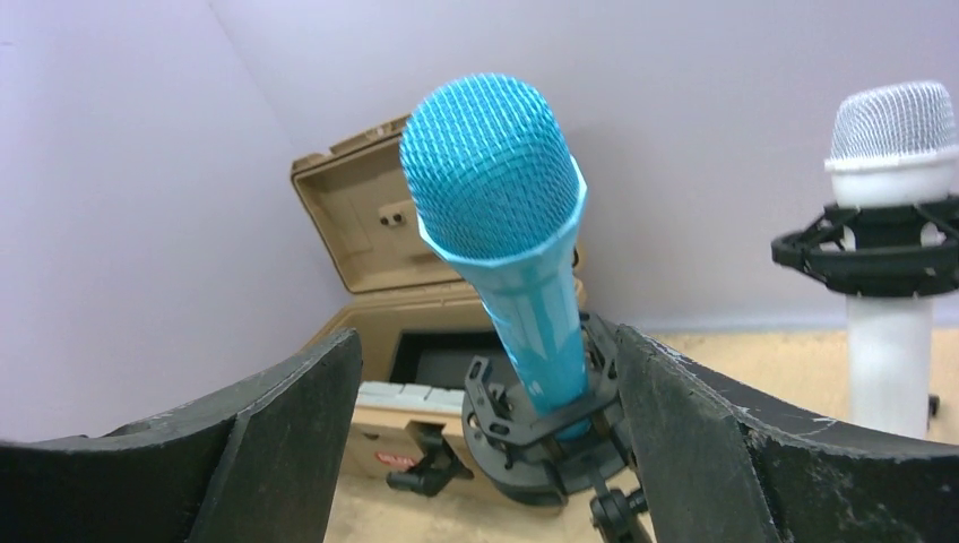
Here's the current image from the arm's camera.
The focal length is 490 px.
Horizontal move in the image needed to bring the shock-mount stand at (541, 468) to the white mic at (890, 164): right.
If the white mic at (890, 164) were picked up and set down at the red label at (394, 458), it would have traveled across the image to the left.
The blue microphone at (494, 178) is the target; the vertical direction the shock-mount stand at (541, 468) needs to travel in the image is up.
